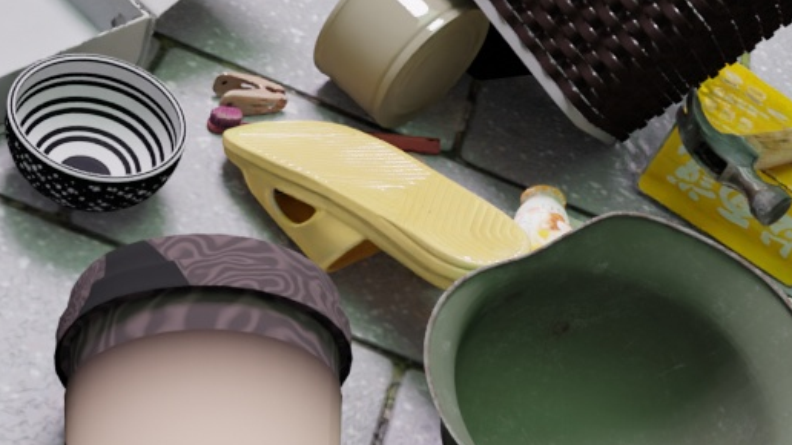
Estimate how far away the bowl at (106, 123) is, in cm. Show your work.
Edge pixels: (5, 132), (186, 132)
Physical size ≈ 12.5 cm
Apparent size = 186 − 5 = 181 px
Focal length ≈ 1410 px
Distance = focal length × physical size ÷ apparent size = 1410 × 12.5 ÷ 181 = 97.4 cm
